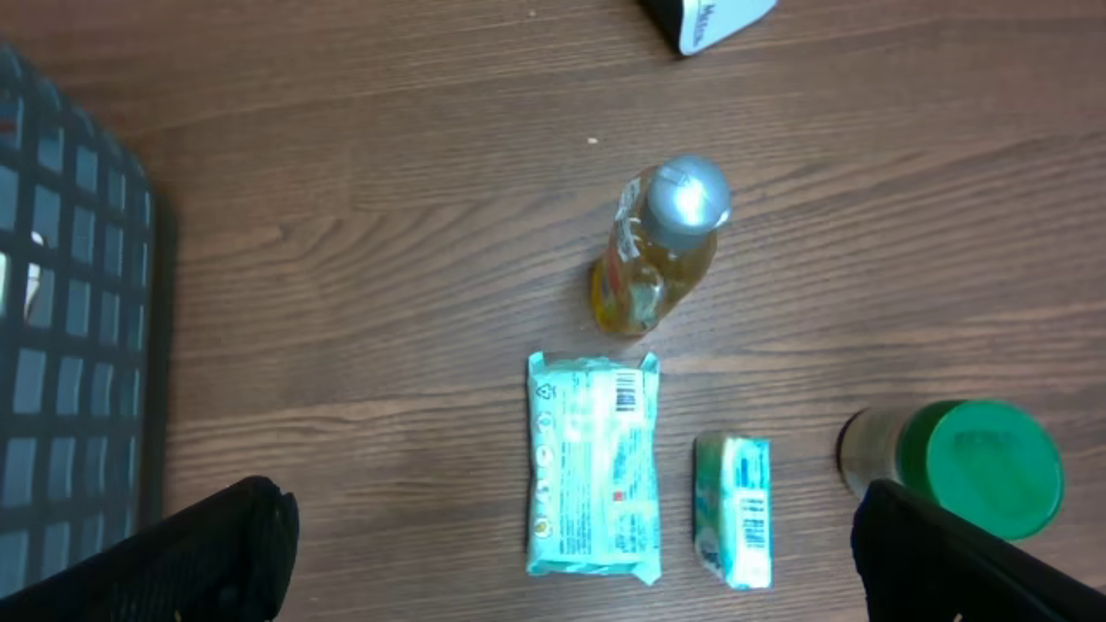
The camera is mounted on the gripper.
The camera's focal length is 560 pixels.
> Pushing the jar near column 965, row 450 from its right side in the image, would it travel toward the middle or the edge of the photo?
The middle.
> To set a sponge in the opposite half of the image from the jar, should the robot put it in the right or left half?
Left.
